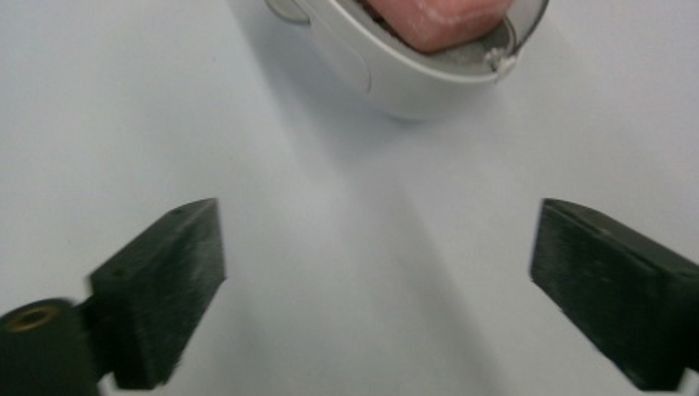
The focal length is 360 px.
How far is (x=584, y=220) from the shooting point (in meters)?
0.079

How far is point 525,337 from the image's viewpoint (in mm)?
144

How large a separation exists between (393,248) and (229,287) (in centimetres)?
7.3

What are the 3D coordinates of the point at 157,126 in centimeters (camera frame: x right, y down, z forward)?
(-9.3, -3.5, 17.3)

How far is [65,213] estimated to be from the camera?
0.541 feet

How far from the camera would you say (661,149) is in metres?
0.160

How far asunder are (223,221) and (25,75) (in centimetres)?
13.4

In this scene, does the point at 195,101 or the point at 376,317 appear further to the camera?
the point at 195,101

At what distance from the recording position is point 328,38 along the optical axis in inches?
5.13

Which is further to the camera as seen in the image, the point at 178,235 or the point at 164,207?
the point at 164,207

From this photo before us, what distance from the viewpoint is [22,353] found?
0.167 ft

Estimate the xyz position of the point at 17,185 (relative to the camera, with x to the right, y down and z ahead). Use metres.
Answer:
(-0.157, -0.006, 0.169)

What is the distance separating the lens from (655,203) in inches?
6.08

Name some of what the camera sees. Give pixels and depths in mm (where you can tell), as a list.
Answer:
- dish [396, 75]: 125 mm
- pink block [437, 20]

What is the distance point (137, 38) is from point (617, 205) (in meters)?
0.245

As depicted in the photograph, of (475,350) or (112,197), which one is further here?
(112,197)

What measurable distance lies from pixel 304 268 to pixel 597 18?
0.187m

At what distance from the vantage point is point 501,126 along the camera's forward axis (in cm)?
16.6
